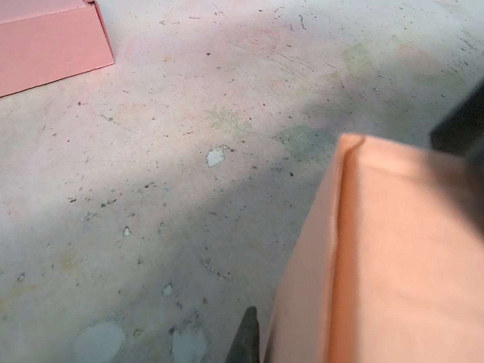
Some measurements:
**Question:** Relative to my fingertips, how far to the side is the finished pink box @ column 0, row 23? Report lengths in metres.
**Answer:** Best guess: 0.157 m left.

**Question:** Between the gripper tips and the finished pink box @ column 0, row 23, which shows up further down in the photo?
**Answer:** The gripper tips are further down in the photo.

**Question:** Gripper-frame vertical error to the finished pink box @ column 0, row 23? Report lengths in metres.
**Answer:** It's 0.084 m up.

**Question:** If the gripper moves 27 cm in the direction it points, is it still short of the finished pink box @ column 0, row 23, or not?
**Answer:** nope

